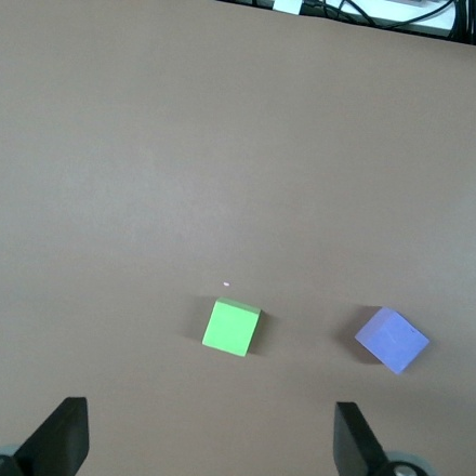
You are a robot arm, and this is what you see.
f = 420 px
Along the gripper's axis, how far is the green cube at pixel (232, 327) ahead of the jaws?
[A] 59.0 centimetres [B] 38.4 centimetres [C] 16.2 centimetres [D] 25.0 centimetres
B

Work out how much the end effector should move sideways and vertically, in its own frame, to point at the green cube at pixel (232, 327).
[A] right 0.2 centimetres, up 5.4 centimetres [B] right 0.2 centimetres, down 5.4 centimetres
B

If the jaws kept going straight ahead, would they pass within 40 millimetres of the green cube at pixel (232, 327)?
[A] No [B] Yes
A

